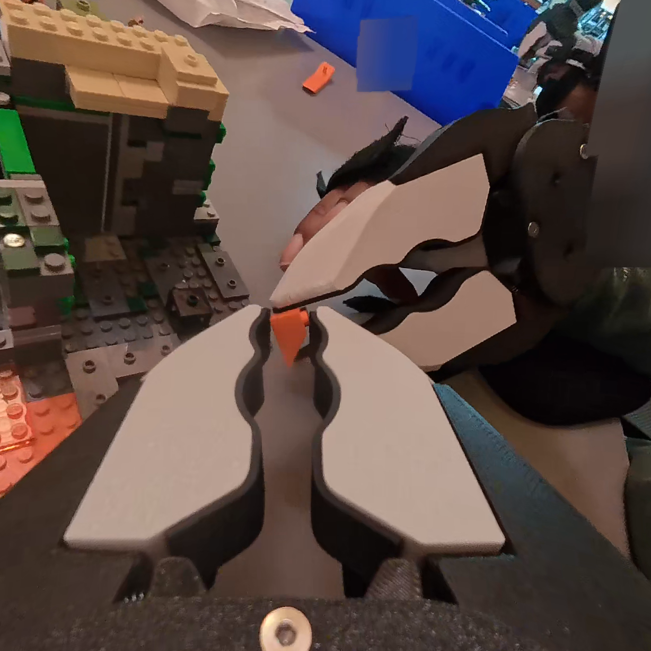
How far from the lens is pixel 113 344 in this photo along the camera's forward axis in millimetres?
180

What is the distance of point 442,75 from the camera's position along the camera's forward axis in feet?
1.802

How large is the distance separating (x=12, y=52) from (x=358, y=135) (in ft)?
1.157

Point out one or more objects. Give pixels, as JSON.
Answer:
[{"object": "blue bin", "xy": [420, 10]}]

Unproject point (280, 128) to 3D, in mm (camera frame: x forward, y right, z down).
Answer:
(377, -42, -170)

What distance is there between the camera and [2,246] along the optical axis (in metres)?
0.110

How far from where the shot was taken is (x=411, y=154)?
16.5cm

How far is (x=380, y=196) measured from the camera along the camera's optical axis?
14.3 centimetres

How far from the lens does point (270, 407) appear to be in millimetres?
203

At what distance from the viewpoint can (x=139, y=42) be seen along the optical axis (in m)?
0.155

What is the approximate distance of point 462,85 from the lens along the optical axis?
550 mm

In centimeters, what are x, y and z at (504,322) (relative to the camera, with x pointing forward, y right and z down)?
(17.4, 6.9, -0.1)

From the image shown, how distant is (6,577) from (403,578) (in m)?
0.054
